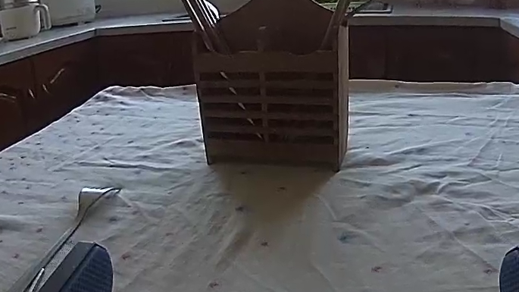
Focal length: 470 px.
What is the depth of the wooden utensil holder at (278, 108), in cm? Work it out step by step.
Actual span ≈ 15.0 cm
Opposite edges: (198, 97), (348, 97)
Span in the image = 348 - 198 = 150 px
Distance from the camera = focal length * actual span / span in the image = 470 * 15.0 / 150 = 47.0 cm
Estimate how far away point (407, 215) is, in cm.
35.9
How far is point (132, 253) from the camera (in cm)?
31.5
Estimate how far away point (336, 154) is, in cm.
45.2
